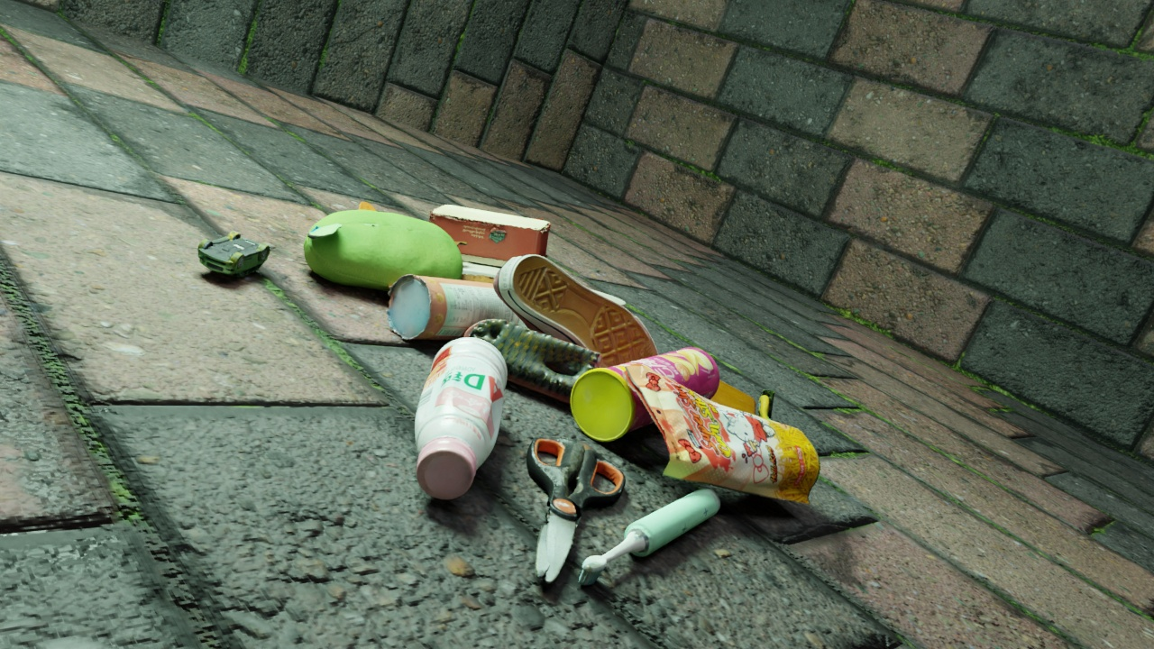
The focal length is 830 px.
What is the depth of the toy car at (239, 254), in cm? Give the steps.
Edges: (200, 242), (261, 266)
Physical span parallel to the image plane ≈ 6.6 cm
Span in the image = √((261 - 200)² + (266 - 242)²) = 66 px
Depth = focal length × physical span / span in the image = 830 × 6.6 / 66 = 83.0 cm
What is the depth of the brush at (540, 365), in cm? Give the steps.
Edges: (465, 334), (578, 376)
Physical span parallel to the image plane ≈ 12.8 cm
Span in the image = √((578 - 465)² + (376 - 334)²) = 121 px
Depth = focal length × physical span / span in the image = 830 × 12.8 / 121 = 87.8 cm
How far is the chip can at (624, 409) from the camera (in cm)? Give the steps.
Edges: (571, 412), (719, 376)
Physical span parallel to the image plane ≈ 16.2 cm
Span in the image = √((719 - 571)² + (412 - 376)²) = 152 px
Depth = focal length × physical span / span in the image = 830 × 16.2 / 152 = 88.5 cm
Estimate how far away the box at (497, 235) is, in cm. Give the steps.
Edges: (429, 220), (548, 239)
Physical span parallel to the image plane ≈ 17.4 cm
Span in the image = √((548 - 429)² + (239 - 220)²) = 121 px
Depth = focal length × physical span / span in the image = 830 × 17.4 / 121 = 119.4 cm
